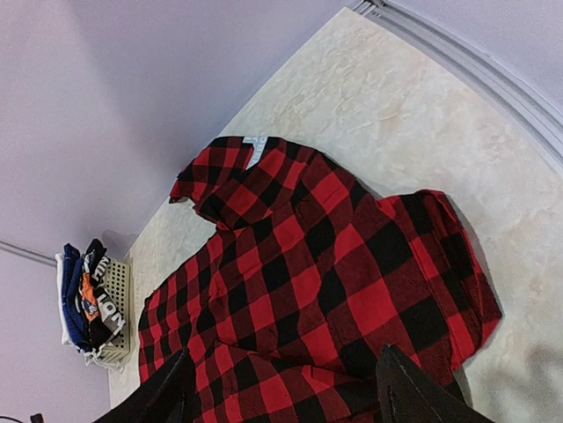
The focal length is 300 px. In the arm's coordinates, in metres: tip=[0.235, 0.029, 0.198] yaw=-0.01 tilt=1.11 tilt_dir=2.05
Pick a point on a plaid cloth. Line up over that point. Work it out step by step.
Plaid cloth: pixel (315, 273)
Spot straight below the gripper: (435, 344)
Error right in the picture ≈ -0.130 m
Error up in the picture ≈ 0.095 m
Picture right, in the arm's axes = (cos(yaw), sin(yaw)) = (cos(-0.01), sin(-0.01)) = (1.000, -0.010)
Picture up, in the arm's axes = (-sin(yaw), cos(yaw)) = (0.010, 1.000)
Move = error right · picture right + error up · picture up = -0.130 · (1.000, -0.010) + 0.095 · (0.010, 1.000) = (-0.129, 0.096) m
New position = tip + move = (0.235, 0.029) + (-0.129, 0.096) = (0.106, 0.125) m
Distance to move = √((-0.129)² + 0.096²) = 0.161 m
Lined up to begin with (within 0.02 m)? 0.161 ≥ 0.02, so no
